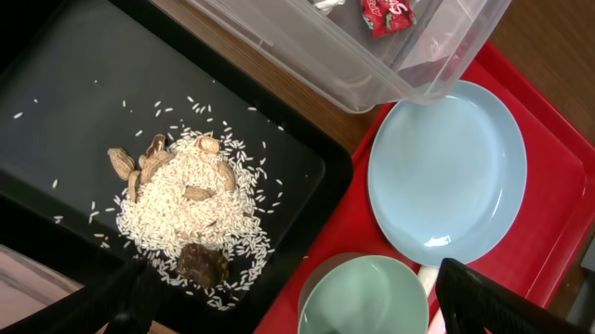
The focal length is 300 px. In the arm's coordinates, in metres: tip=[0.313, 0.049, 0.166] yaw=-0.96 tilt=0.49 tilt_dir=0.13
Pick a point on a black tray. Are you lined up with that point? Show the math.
Black tray: at (91, 45)
Going straight down, the gripper lands at: (248, 201)
Offset right in the image ≈ -0.122 m
Offset up in the image ≈ 0.122 m
Image right, in the arm's axes = (cos(yaw), sin(yaw)) = (cos(-0.96), sin(-0.96)) = (0.574, -0.819)
Image up, in the arm's axes = (-sin(yaw), cos(yaw)) = (0.819, 0.574)
Move = offset right × image right + offset up × image up = -0.122 × (0.574, -0.819) + 0.122 × (0.819, 0.574) = (0.030, 0.170) m
Target = tip + move = (0.313, 0.049) + (0.030, 0.170) = (0.343, 0.219) m
Length of the move = √(0.030² + 0.170²) = 0.173 m
Lined up (within 0.02 m)? 0.173 ≥ 0.02, so no
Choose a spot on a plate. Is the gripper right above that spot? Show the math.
Plate: at (447, 173)
Going straight down, the gripper lands at: (248, 201)
Offset right in the image ≈ 0.202 m
Offset up in the image ≈ 0.026 m
Image right, in the arm's axes = (cos(yaw), sin(yaw)) = (cos(-0.96), sin(-0.96)) = (0.574, -0.819)
Image up, in the arm's axes = (-sin(yaw), cos(yaw)) = (0.819, 0.574)
Move = offset right × image right + offset up × image up = 0.202 × (0.574, -0.819) + 0.026 × (0.819, 0.574) = (0.137, -0.151) m
Target = tip + move = (0.313, 0.049) + (0.137, -0.151) = (0.450, -0.102) m
Length of the move = √(0.137² + (-0.151)²) = 0.204 m
Lined up (within 0.02 m)? 0.204 ≥ 0.02, so no
